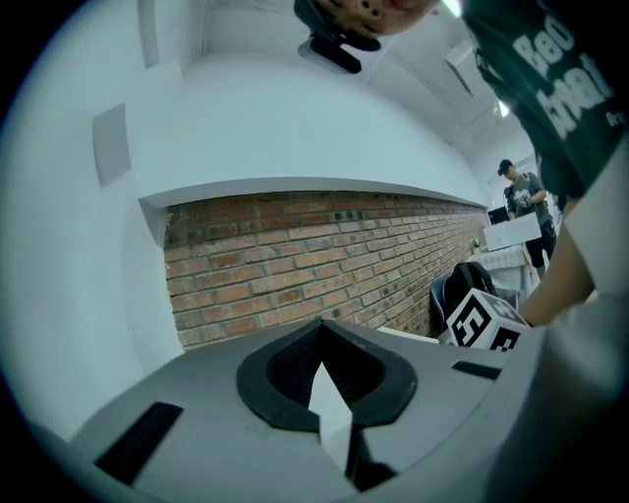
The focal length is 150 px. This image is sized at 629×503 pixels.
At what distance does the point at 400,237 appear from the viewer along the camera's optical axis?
32.97 inches

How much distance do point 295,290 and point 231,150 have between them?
0.578 meters

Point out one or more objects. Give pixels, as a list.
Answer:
- person (518,185)

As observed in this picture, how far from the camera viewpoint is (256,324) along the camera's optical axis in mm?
472

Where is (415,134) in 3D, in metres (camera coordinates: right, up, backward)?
(1.076, 1.232, -1.178)

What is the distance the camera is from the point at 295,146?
54.4 centimetres

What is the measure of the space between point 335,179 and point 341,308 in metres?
0.546

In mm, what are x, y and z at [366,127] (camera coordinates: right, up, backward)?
(340, 809, -799)

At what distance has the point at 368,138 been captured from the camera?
29.92 inches

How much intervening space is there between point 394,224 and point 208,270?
3.215 feet

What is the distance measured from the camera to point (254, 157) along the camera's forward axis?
46.8 centimetres

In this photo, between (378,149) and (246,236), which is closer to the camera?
(246,236)

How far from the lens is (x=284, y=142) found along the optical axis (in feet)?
1.741

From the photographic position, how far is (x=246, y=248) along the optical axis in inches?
20.91

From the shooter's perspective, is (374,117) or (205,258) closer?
(205,258)

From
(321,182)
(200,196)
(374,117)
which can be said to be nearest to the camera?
(200,196)

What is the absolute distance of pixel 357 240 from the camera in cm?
71.4

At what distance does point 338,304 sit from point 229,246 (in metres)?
0.491
